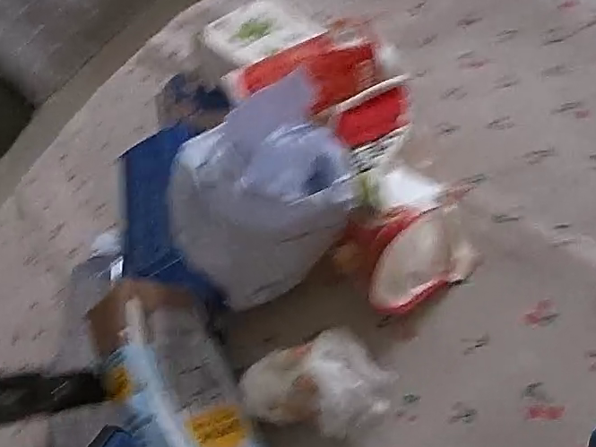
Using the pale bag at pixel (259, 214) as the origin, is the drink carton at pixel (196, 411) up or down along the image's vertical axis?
down

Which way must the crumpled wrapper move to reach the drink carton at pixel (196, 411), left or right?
left

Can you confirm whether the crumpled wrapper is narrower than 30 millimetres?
No

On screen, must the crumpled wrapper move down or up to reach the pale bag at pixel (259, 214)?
up

